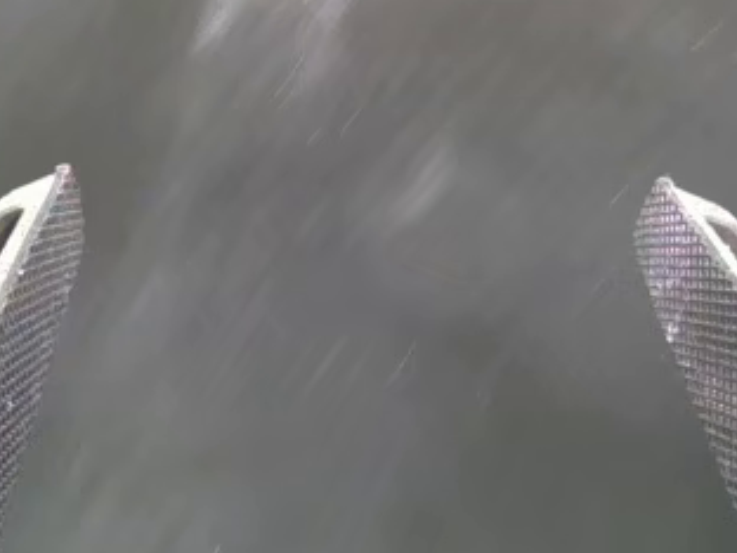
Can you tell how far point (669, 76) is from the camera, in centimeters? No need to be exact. 36 cm
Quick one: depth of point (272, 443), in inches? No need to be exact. 11 in
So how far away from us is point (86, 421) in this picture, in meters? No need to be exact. 0.26 m
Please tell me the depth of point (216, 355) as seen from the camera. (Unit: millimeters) 279 mm
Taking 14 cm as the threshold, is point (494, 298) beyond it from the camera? yes
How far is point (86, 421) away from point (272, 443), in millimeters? 66 mm
